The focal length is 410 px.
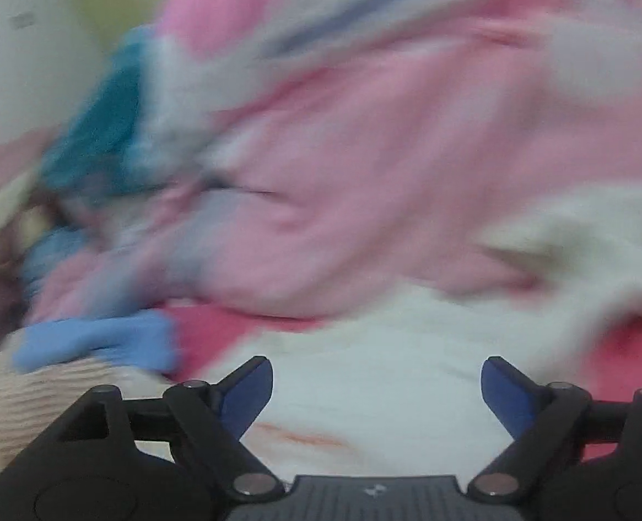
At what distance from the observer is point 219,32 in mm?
482

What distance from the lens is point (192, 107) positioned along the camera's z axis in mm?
533

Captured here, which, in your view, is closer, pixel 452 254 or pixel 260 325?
pixel 452 254

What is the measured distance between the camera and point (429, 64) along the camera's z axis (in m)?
0.347

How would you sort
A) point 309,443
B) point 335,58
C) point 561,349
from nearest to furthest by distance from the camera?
1. point 561,349
2. point 309,443
3. point 335,58

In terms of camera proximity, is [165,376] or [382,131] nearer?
[382,131]

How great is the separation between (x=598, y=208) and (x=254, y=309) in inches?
14.02

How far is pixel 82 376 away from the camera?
18.11 inches

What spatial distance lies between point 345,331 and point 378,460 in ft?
0.455

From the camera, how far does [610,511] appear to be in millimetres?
41

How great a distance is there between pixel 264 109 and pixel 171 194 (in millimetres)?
217

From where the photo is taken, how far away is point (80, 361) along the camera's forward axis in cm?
47.8

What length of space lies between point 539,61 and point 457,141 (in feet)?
0.376

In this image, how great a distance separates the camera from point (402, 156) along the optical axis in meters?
0.357

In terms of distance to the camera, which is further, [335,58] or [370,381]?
[335,58]

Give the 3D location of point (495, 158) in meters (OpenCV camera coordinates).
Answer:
(0.145, -0.088, 0.317)

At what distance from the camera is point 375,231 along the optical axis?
361 mm

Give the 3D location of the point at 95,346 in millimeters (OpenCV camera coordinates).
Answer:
(-310, 112, 490)

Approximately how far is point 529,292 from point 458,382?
9.7cm

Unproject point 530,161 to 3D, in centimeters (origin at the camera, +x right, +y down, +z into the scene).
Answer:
(17.2, -8.6, 30.4)

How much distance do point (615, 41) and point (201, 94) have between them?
0.507m

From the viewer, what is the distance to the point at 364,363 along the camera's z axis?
13.79 inches

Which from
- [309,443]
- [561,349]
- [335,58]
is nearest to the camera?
[561,349]
